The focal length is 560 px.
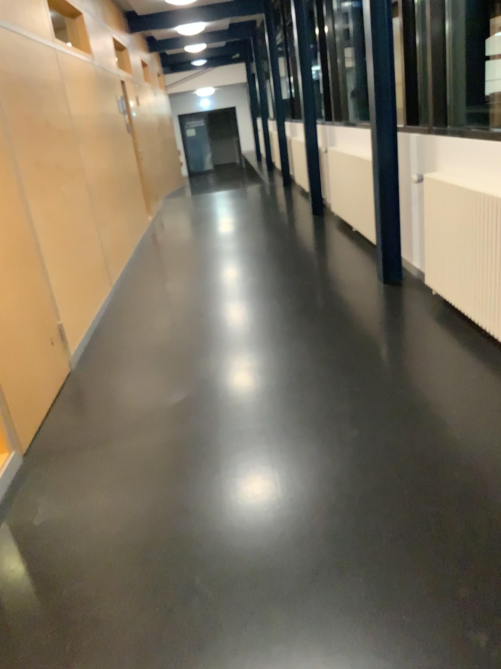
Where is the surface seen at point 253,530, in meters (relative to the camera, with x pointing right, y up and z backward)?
(0.01, -0.72, -1.99)

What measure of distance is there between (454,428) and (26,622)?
178 cm

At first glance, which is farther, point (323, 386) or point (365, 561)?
point (323, 386)

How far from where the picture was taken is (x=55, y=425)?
292 centimetres

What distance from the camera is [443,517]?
193 cm

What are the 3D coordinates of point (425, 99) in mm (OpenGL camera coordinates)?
(1159, 1498, -3680)

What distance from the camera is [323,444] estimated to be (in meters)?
2.44

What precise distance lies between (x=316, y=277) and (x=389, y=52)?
174 cm

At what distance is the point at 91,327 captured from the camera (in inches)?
169

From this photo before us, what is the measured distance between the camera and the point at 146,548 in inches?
77.9

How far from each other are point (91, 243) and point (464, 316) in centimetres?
293

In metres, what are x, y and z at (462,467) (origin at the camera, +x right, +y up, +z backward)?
(0.82, -0.54, -2.16)

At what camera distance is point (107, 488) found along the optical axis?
7.68ft

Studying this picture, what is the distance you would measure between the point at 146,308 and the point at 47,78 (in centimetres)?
185

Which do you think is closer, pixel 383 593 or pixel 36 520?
pixel 383 593

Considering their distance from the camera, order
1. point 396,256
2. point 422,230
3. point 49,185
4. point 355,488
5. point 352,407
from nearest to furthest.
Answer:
point 355,488 < point 352,407 < point 422,230 < point 49,185 < point 396,256

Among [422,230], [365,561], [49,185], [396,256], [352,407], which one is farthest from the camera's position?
[396,256]

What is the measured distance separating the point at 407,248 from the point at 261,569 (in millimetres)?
3162

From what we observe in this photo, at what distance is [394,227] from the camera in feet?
13.8

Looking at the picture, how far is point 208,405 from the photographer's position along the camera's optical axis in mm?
2914

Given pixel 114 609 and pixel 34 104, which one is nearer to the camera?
pixel 114 609

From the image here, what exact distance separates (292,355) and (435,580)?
5.86 ft

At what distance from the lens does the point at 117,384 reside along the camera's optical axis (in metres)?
3.31
